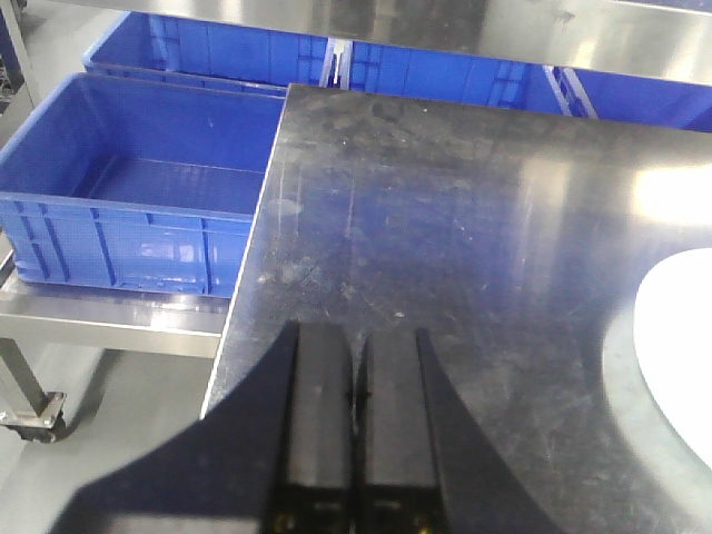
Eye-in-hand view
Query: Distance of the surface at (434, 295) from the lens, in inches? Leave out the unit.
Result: 13.2
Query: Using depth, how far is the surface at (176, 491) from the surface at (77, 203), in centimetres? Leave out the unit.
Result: 72.1
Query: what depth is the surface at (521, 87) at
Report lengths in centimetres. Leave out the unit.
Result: 120.2
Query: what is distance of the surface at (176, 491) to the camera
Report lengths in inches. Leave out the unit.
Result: 2.5
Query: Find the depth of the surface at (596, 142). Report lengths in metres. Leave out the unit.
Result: 0.478
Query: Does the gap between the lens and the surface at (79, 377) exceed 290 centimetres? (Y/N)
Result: N
